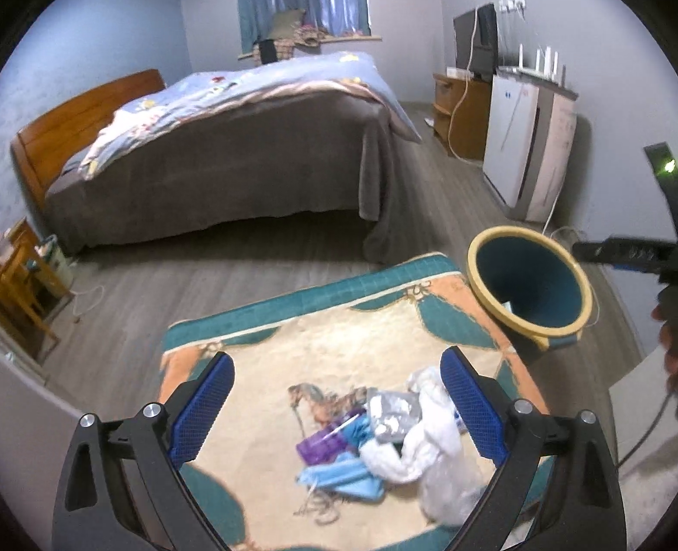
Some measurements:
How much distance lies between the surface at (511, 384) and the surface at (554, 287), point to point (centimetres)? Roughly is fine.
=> 29 centimetres
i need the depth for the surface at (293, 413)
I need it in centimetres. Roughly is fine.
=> 30 centimetres
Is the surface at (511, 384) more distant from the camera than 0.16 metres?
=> yes
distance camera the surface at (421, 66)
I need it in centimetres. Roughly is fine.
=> 216 centimetres
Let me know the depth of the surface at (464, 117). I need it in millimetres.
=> 1169 millimetres
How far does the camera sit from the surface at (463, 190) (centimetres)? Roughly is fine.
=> 108 centimetres
